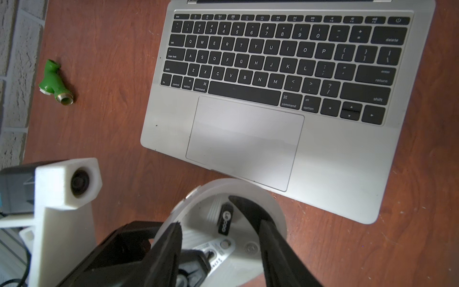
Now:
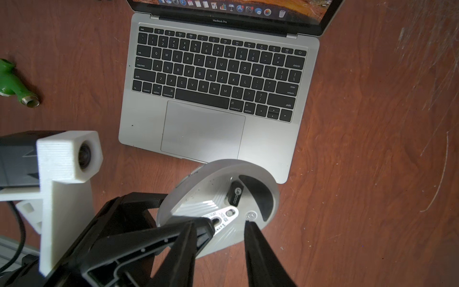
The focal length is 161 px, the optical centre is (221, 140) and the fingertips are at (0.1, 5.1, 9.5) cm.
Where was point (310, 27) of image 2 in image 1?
out of view
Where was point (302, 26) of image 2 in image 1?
out of view
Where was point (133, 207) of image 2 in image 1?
[133, 237]
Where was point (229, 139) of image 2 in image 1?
[279, 147]
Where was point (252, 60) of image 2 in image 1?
[316, 39]
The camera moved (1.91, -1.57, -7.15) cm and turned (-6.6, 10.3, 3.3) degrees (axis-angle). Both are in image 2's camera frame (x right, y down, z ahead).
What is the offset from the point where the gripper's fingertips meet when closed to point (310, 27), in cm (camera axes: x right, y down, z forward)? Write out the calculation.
In image 1: out of view, so can't triangulate
Estimated depth ≈ 22.4 cm
Right of the camera ≈ 12.5 cm
Down from the camera ≈ -14.7 cm
From the fingertips = (right, down, depth) − fingertips = (12.5, -14.7, 22.4) − (0.1, 5.1, 9.5) = (12.4, -19.8, 12.9) cm
Between the fingers? no
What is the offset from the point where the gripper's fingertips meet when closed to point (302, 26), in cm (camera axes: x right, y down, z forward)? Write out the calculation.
In image 1: out of view, so can't triangulate
Estimated depth ≈ 22.6 cm
Right of the camera ≈ 11.5 cm
Down from the camera ≈ -14.9 cm
From the fingertips = (right, down, depth) − fingertips = (11.5, -14.9, 22.6) − (0.1, 5.1, 9.5) = (11.4, -20.0, 13.1) cm
Between the fingers? no
